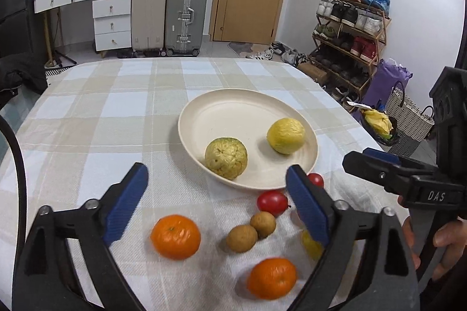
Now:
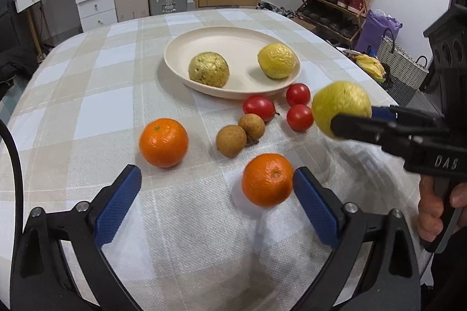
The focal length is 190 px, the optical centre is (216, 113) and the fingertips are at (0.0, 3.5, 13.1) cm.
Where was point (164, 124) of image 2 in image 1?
[177, 226]
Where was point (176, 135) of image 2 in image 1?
[189, 237]
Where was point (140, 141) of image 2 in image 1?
[151, 235]
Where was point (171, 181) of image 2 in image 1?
[180, 269]
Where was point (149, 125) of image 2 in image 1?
[162, 222]
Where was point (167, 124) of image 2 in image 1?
[181, 226]
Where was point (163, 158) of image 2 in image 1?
[174, 255]
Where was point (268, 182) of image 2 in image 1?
[274, 287]
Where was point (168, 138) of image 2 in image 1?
[181, 240]
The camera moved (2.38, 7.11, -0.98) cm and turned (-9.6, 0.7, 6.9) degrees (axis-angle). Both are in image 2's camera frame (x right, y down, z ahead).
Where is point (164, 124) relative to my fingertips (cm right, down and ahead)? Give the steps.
In image 1: (177, 226)
Lens distortion: too large to triangulate
Depth ~ 17.5 cm
Right of the camera ~ -5.0 cm
Down from the camera ~ 1.1 cm
From the fingertips = (right, down, depth) - fingertips = (-5.0, 1.1, 17.5) - (0.0, 3.5, 13.1) = (-5.0, -2.4, 4.4) cm
Would closing now pinch that exact spot? no
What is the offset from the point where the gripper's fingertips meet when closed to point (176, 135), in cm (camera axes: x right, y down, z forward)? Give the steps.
In image 1: (189, 237)
Lens distortion: too large to triangulate
Depth ~ 17.2 cm
Right of the camera ~ -3.8 cm
Down from the camera ~ 2.1 cm
From the fingertips = (right, down, depth) - fingertips = (-3.8, 2.1, 17.2) - (0.0, 3.5, 13.1) = (-3.8, -1.4, 4.1) cm
Would closing now pinch that exact spot? no
